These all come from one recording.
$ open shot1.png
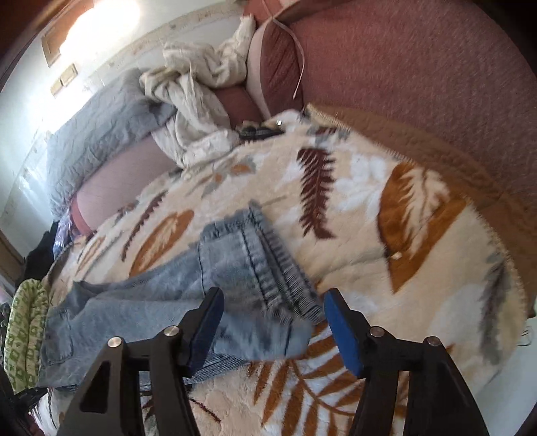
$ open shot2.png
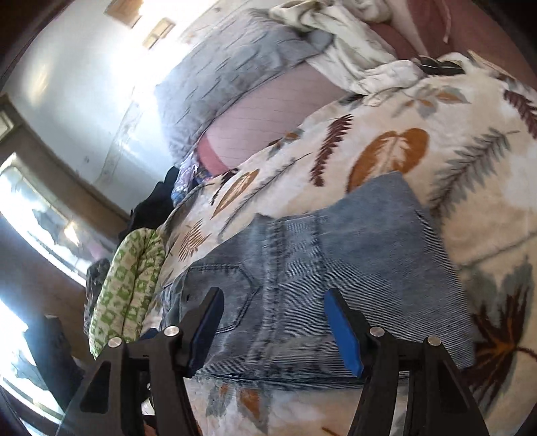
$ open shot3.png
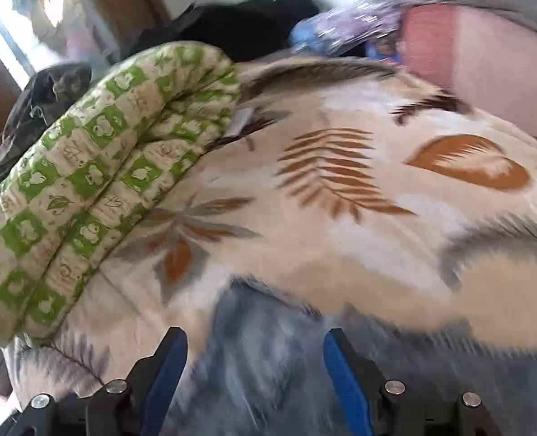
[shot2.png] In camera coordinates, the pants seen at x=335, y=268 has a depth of 0.185 meters.
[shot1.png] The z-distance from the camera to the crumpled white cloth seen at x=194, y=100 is 0.433 meters.
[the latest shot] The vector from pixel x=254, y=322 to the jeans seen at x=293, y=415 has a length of 0.064 meters.
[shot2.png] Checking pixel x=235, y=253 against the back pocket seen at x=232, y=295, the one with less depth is the back pocket seen at x=232, y=295.
